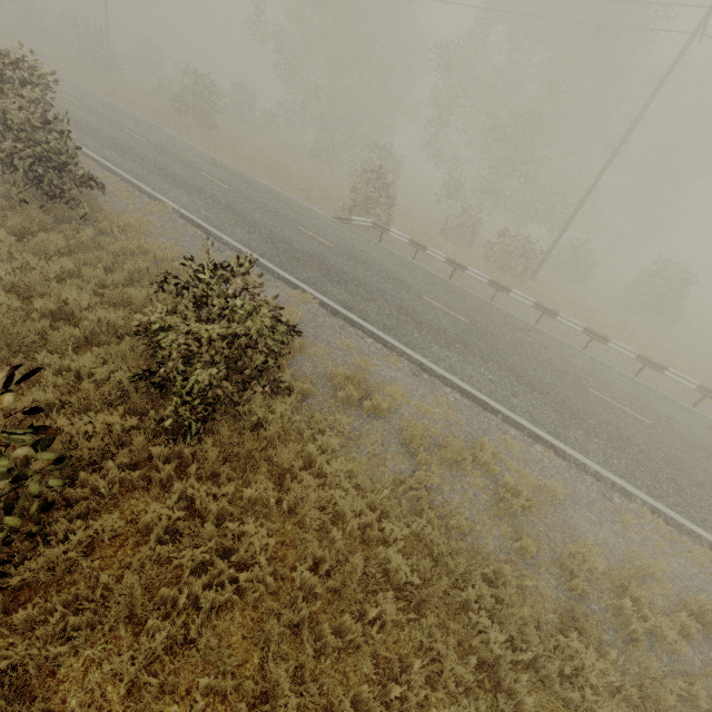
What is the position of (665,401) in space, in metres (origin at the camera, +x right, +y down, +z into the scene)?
(10.55, 1.53, 12.12)

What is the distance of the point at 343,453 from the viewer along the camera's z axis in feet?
20.5

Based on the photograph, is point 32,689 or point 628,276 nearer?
point 32,689

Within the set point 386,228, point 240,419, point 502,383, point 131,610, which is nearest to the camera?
point 131,610

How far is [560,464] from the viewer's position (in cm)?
776

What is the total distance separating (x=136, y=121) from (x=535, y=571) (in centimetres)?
2688

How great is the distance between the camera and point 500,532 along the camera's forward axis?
5.84 metres

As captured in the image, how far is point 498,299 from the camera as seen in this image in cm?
1603

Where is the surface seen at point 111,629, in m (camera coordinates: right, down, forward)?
(-2.47, 2.76, 3.59)

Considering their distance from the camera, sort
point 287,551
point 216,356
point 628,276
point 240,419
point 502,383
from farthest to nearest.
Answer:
point 628,276 > point 502,383 > point 240,419 > point 216,356 > point 287,551

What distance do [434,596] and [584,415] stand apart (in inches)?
283

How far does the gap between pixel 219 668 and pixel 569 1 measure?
30041 millimetres

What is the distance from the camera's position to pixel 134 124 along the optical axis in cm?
1944

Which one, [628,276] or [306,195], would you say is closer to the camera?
[306,195]

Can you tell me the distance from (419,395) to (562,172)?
28.3m

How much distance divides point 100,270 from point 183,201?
603cm

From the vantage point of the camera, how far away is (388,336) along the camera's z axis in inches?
378

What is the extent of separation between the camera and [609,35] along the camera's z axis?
19609 mm

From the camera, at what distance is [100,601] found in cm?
337

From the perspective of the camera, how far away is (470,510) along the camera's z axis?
19.8ft

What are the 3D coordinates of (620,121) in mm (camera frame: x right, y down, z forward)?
(16978, -15047, 22875)

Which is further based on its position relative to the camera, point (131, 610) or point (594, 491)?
point (594, 491)

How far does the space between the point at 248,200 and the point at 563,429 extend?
14.1 m
